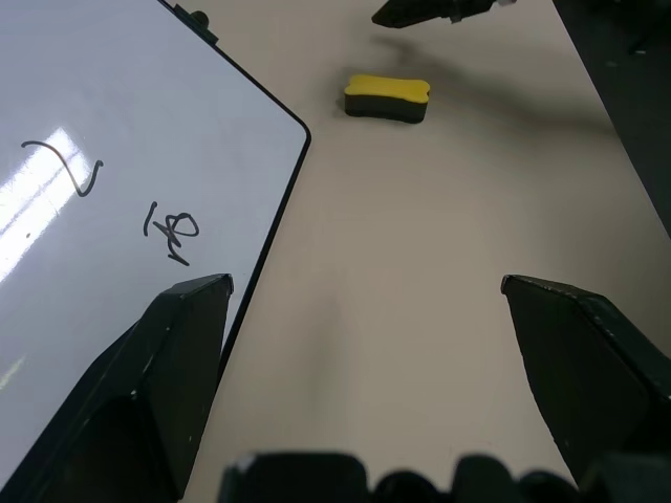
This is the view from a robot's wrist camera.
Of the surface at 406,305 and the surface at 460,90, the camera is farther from the surface at 460,90.
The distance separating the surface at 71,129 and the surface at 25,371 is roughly 11.0 cm.
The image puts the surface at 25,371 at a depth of 14.7 cm.
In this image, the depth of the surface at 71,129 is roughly 19.0 cm.
